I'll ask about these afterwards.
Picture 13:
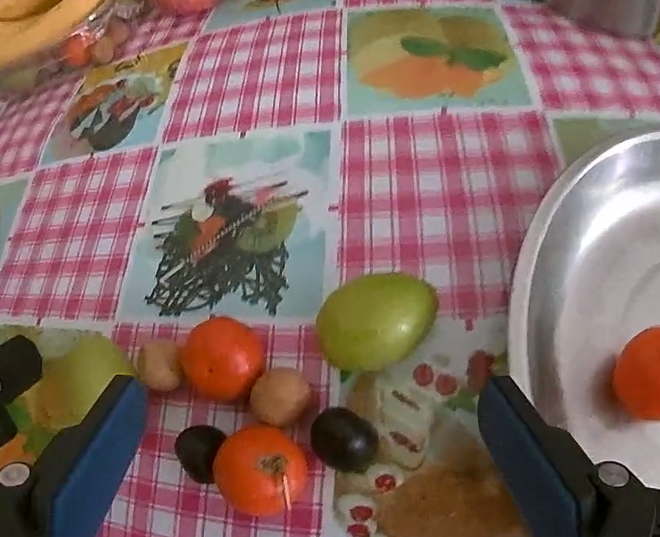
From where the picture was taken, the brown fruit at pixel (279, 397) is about 18 cm away.
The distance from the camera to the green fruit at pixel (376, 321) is 17 cm.
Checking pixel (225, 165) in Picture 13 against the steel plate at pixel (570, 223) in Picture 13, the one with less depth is the steel plate at pixel (570, 223) in Picture 13.
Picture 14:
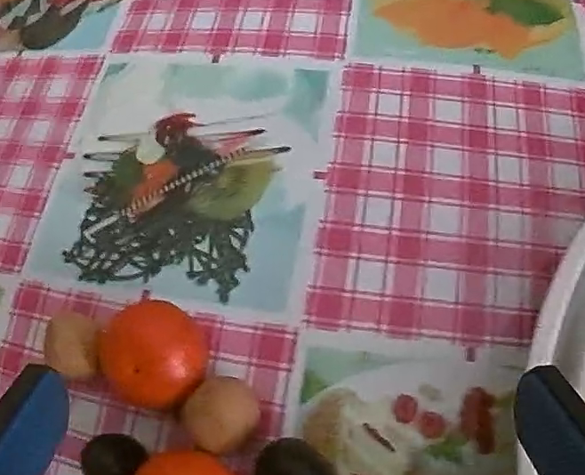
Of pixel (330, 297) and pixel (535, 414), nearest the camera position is pixel (535, 414).
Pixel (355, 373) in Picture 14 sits 19 cm from the camera.
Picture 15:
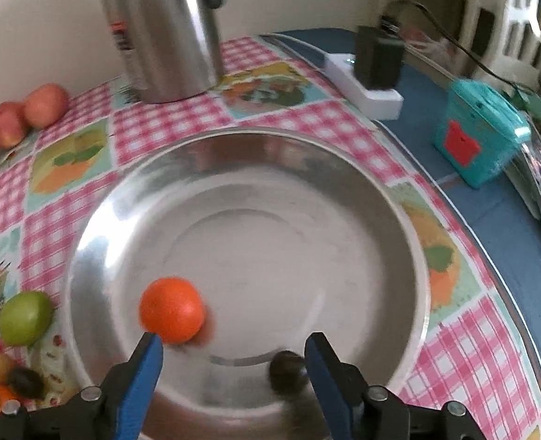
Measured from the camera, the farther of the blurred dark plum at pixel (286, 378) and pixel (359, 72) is pixel (359, 72).
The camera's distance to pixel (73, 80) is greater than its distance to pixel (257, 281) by 16 cm.
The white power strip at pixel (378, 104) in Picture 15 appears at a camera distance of 28 cm.
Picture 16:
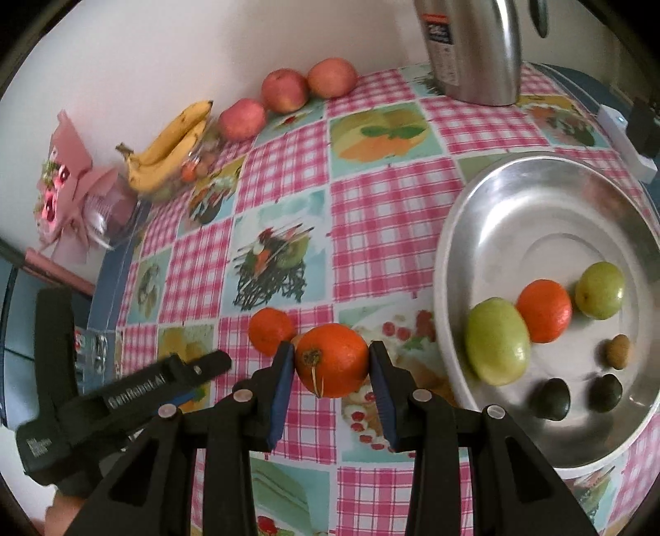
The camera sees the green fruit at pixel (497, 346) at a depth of 11 cm.
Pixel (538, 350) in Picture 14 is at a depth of 15 cm.
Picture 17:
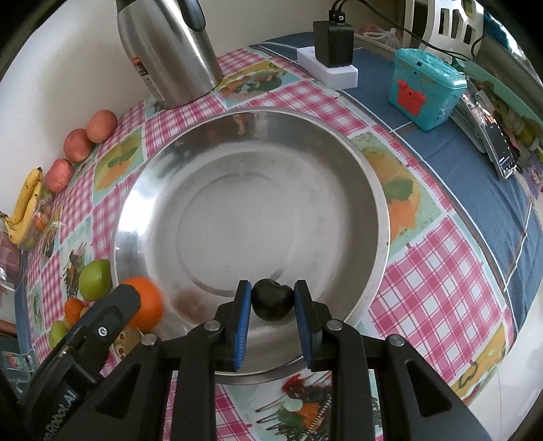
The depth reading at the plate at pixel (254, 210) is 18 cm.
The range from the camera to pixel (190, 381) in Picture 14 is 17 cm.
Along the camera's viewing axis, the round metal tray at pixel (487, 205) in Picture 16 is 15 cm out.
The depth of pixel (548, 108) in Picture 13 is 24 cm.
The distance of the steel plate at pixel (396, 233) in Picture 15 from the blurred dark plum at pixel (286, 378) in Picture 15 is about 11 cm.
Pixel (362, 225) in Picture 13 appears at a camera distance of 23 cm.
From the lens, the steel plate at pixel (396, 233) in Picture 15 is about 18 cm away.
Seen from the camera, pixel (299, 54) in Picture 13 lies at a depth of 29 cm.
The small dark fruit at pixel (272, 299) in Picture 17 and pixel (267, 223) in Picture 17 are 7 cm apart.
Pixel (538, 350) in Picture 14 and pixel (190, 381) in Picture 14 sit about 11 cm from each other.
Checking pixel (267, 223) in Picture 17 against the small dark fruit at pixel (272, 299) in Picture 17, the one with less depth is the small dark fruit at pixel (272, 299) in Picture 17.
